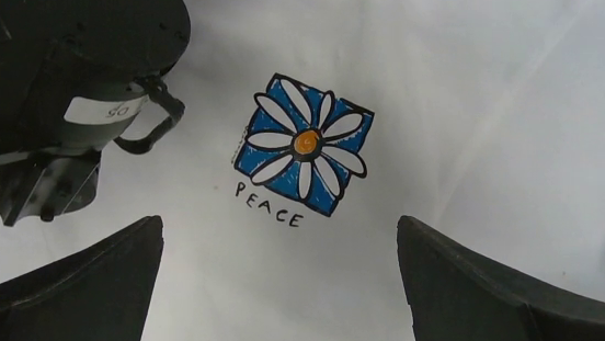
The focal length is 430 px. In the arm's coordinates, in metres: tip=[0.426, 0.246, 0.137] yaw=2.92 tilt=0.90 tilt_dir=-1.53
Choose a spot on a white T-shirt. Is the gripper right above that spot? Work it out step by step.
White T-shirt: pixel (392, 60)
Going straight down, the gripper lands at: (339, 203)
Error right in the picture ~ 0.031 m
Error up in the picture ~ 0.082 m
Picture right, in the arm's axes = (cos(yaw), sin(yaw)) = (cos(2.92), sin(2.92)) = (-0.976, 0.220)
Picture up, in the arm's axes = (-sin(yaw), cos(yaw)) = (-0.220, -0.976)
Move = error right * picture right + error up * picture up = 0.031 * (-0.976, 0.220) + 0.082 * (-0.220, -0.976) = (-0.048, -0.073) m
Target = tip + move = (0.426, 0.246) + (-0.048, -0.073) = (0.378, 0.173) m
Distance to move = sqrt((-0.048)**2 + (-0.073)**2) = 0.087 m
Lined up (within 0.02 m)? 0.087 >= 0.02, so no
